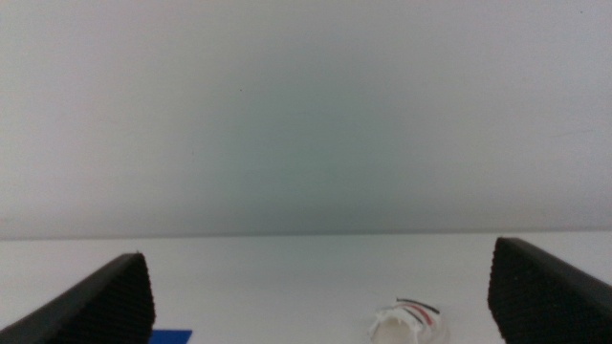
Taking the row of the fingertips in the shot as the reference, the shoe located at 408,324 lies below it.
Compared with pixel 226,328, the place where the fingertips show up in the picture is higher.
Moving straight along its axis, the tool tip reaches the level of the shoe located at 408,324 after 20.3 centimetres.
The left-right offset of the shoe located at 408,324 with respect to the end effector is 8.0 centimetres right.
